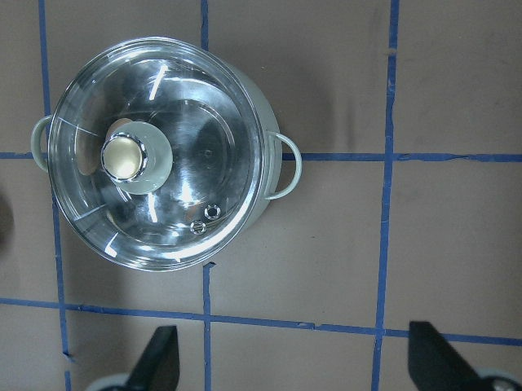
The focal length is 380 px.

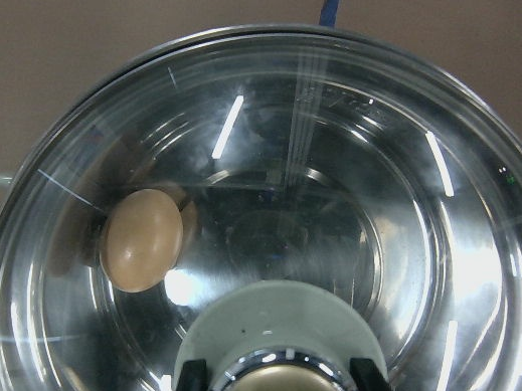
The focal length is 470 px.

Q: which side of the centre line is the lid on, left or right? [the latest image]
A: right
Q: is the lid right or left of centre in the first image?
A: left
